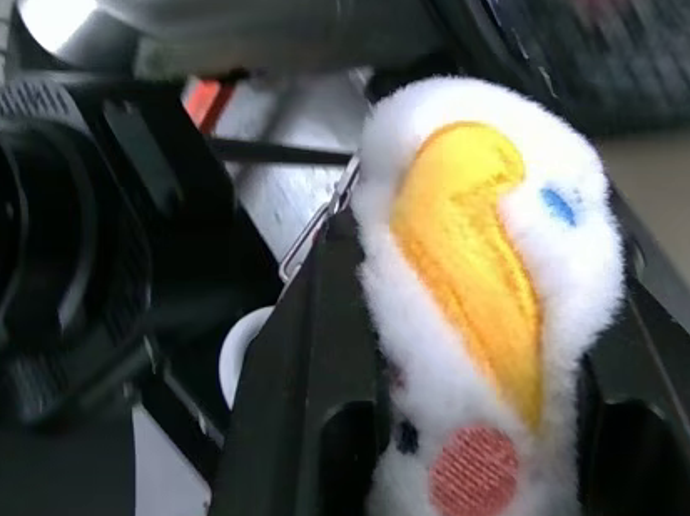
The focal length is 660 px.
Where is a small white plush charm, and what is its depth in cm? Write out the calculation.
Location: (492, 273)
Opposite edges: (375, 324), (613, 313)
Span in pixels = √((613 − 375)² + (324 − 313)²) = 238 px
True span ≈ 2.4 cm
Depth = focal length × true span / span in pixels = 660 × 2.4 / 238 = 6.7 cm
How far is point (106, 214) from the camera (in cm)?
19.4
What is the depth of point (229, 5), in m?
0.366
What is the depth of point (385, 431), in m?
0.063
